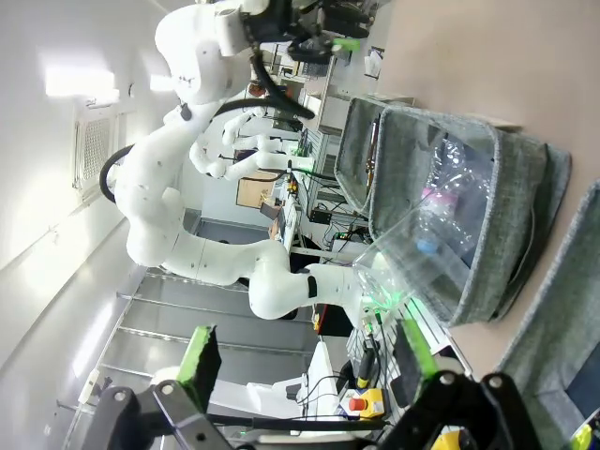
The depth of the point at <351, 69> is 375 cm.
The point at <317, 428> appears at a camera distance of 58 cm.
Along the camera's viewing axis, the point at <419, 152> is 53 cm out.
